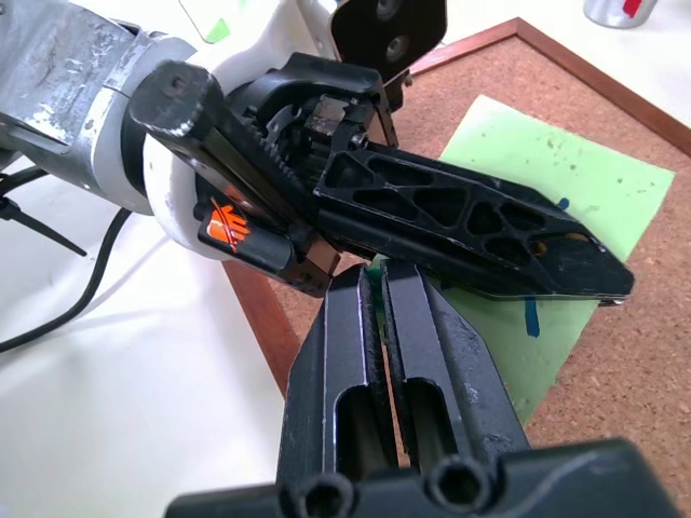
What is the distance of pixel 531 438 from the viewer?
0.187m

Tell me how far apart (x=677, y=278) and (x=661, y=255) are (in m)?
0.016

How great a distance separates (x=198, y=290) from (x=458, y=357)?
0.203 meters

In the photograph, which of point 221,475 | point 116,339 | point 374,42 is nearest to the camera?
point 374,42

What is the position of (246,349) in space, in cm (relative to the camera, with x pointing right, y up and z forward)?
(-4.9, -4.7, 22.3)

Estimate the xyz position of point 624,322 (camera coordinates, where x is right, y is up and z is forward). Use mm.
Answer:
(146, -32, 216)

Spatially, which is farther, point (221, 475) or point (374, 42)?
point (221, 475)

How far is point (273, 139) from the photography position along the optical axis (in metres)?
0.107

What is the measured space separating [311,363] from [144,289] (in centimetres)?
20.4

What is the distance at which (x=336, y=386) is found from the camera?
2.55 inches

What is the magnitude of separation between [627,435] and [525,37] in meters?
0.310

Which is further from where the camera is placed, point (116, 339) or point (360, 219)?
point (116, 339)

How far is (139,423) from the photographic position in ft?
0.672

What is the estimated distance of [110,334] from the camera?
22.9 centimetres

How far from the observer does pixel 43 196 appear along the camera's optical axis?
0.914 ft

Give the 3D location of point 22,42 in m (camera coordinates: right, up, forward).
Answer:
(-0.087, 0.059, 0.115)

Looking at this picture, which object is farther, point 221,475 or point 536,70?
point 536,70

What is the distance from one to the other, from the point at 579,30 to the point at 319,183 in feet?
1.253

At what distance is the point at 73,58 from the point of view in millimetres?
114

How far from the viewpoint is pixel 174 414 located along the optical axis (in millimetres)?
207

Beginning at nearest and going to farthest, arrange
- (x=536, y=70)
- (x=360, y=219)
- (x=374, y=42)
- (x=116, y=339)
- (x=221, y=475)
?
1. (x=360, y=219)
2. (x=374, y=42)
3. (x=221, y=475)
4. (x=116, y=339)
5. (x=536, y=70)

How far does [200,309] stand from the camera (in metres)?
0.236
